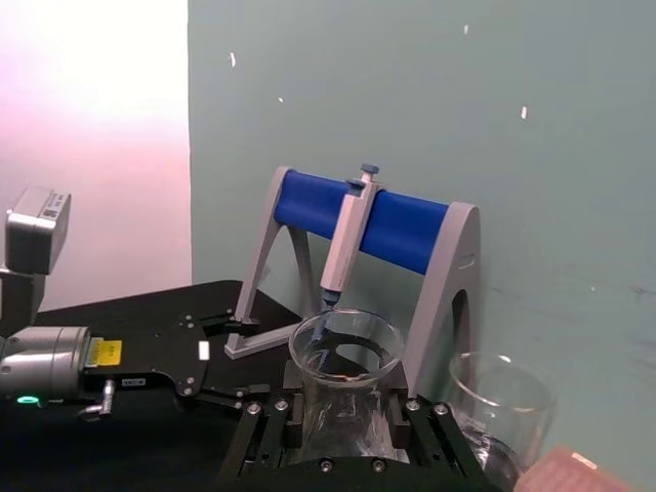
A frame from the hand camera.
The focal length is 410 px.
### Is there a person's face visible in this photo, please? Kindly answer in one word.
No

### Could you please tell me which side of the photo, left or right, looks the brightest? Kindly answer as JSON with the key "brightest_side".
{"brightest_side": "left"}

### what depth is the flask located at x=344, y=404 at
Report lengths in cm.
14.0

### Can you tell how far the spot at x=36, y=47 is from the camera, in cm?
80.1

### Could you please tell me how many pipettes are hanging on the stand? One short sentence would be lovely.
There is one pipette on the stand.

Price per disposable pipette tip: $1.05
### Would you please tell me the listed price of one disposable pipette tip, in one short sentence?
One disposable pipette tip is listed at $1.05.

